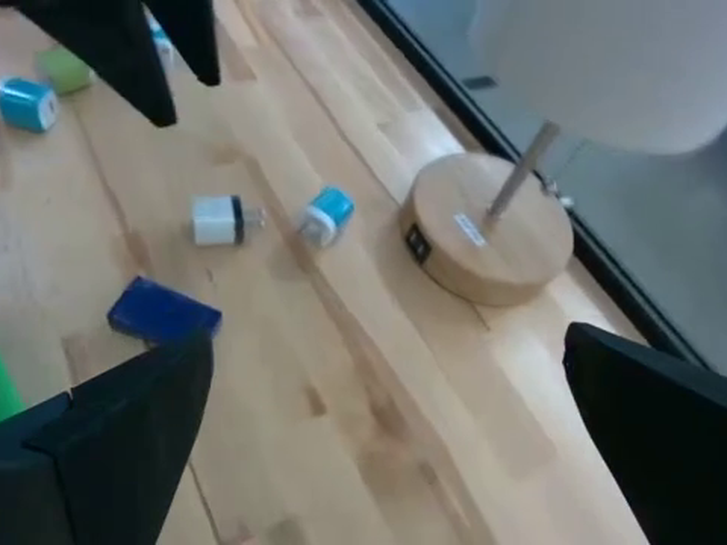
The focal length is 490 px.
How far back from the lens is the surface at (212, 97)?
It's 17.7 inches away.
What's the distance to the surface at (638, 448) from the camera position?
It's about 3.4 inches away.
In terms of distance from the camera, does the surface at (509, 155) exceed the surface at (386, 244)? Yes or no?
Yes.
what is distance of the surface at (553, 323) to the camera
It's roughly 15.8 inches from the lens.
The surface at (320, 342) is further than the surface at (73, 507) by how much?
The surface at (320, 342) is 11.0 inches farther back.
